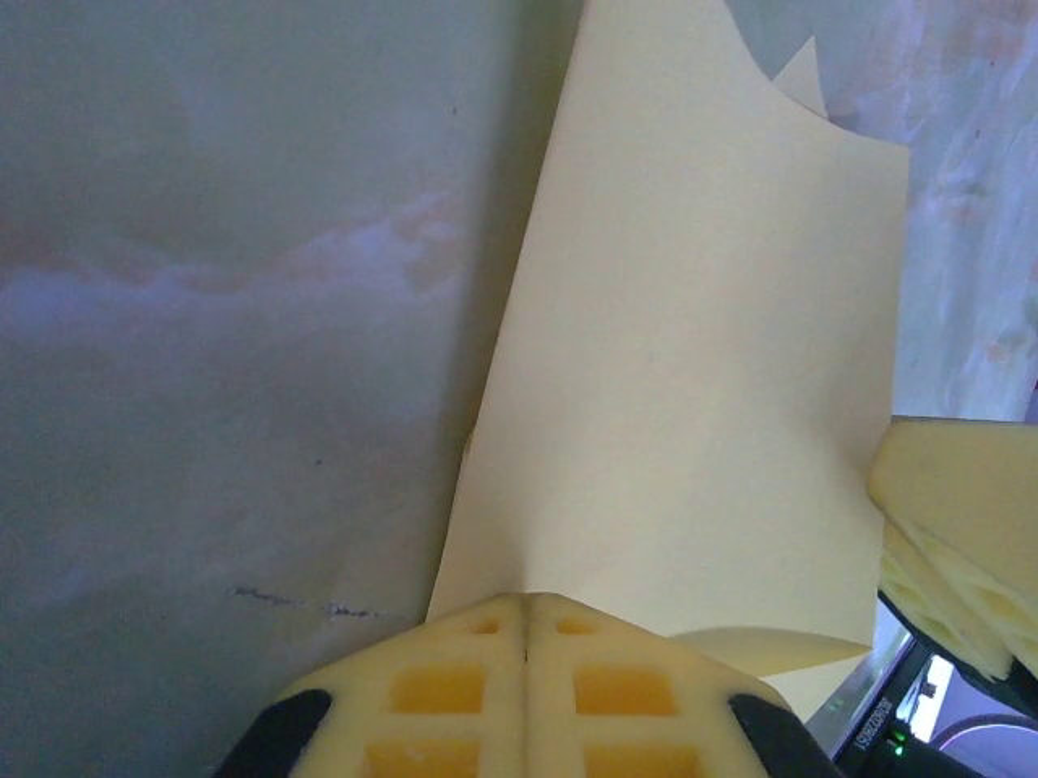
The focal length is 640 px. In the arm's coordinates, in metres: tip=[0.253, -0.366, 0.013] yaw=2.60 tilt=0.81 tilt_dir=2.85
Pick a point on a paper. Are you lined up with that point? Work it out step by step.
Paper: at (686, 409)
Spot straight below the gripper: (526, 587)
Offset right in the image ≈ 0.034 m
Offset up in the image ≈ 0.021 m
Image right, in the arm's axes = (cos(yaw), sin(yaw)) = (cos(2.60), sin(2.60)) = (-0.857, 0.516)
Image up, in the arm's axes = (-sin(yaw), cos(yaw)) = (-0.516, -0.857)
Move = offset right × image right + offset up × image up = 0.034 × (-0.857, 0.516) + 0.021 × (-0.516, -0.857) = (-0.040, 0.000) m
Goal = tip + move = (0.253, -0.366) + (-0.040, 0.000) = (0.213, -0.366) m
Length of the move = √((-0.040)² + 0.000²) = 0.040 m
Lined up (within 0.02 m)? 0.040 ≥ 0.02, so no
